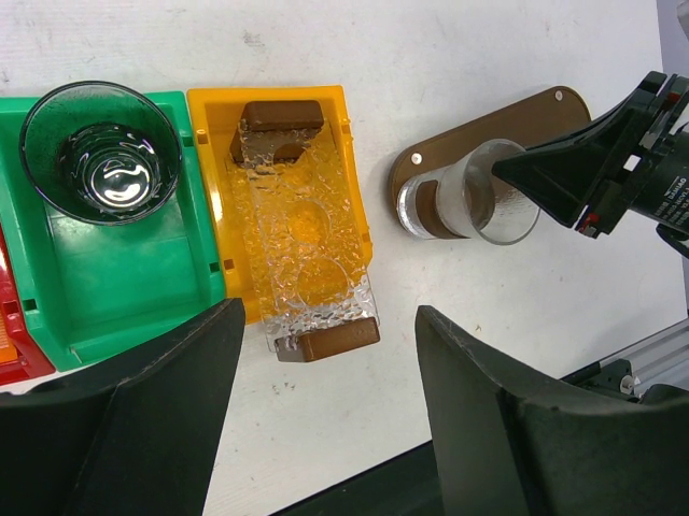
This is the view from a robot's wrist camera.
distance from camera to the holder near x=307, y=247 = 0.310 metres
further back: the spot at x=273, y=292 or the spot at x=532, y=274 = the spot at x=532, y=274
camera depth of the yellow bin near x=212, y=173 = 0.294 metres
depth to the spot at x=460, y=496 = 0.091 metres
estimated 3D distance, the spot at x=335, y=54 to the yellow bin near x=212, y=173 = 0.206 metres
the spot at x=273, y=292 → the holder near x=307, y=247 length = 0.042 metres
depth reading for the spot at x=195, y=376 = 0.105 metres
